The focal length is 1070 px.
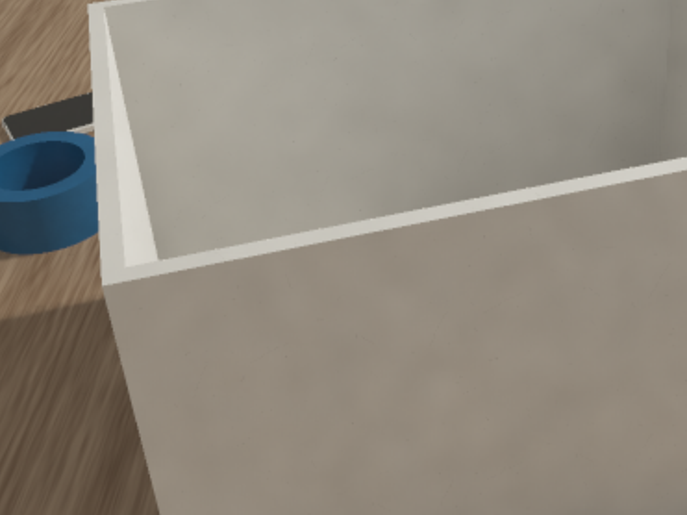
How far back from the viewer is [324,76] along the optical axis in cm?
70.3

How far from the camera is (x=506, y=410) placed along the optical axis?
49.6 cm

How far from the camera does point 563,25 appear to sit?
720 mm

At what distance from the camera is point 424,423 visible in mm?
489

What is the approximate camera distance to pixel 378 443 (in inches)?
19.28

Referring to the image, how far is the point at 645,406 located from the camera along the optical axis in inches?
20.33

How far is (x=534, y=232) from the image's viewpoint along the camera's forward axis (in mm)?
442

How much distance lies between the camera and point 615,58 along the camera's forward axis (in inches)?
29.31

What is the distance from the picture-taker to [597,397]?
505mm
